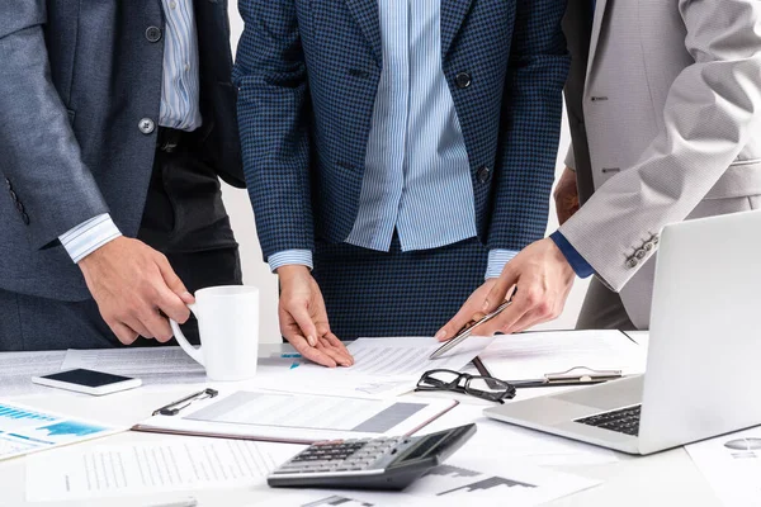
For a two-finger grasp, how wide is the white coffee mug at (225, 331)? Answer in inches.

3.6in

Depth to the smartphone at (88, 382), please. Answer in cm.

162.9cm

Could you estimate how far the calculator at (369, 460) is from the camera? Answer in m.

1.307m

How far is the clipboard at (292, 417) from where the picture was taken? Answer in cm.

148.4cm

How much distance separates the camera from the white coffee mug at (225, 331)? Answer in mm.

1630mm

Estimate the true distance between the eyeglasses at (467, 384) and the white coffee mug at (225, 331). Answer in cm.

27.1cm

